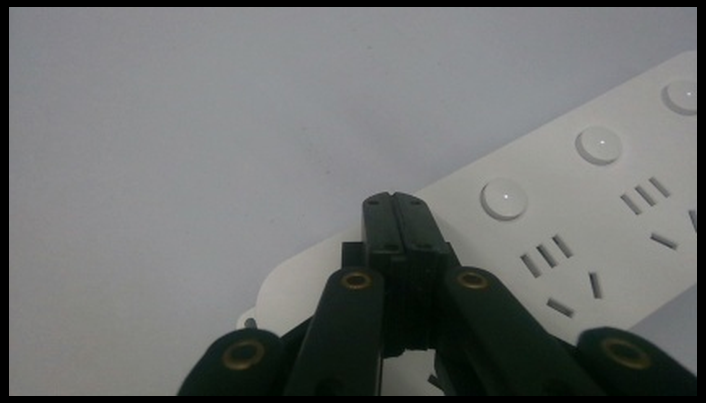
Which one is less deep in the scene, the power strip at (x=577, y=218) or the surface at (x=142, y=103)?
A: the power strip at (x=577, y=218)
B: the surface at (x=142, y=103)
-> A
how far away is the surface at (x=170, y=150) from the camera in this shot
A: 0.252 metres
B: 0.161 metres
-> B
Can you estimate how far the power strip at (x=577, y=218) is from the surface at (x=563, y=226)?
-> 0.006 metres
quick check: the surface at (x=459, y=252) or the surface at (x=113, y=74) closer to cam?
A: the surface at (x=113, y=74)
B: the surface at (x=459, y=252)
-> B
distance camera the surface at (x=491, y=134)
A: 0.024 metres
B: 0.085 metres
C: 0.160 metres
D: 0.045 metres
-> C
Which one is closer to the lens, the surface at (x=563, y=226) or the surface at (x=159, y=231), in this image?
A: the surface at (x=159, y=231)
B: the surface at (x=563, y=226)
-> B
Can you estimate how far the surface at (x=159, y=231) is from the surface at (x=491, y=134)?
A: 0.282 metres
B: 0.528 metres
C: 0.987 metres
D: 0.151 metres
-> D
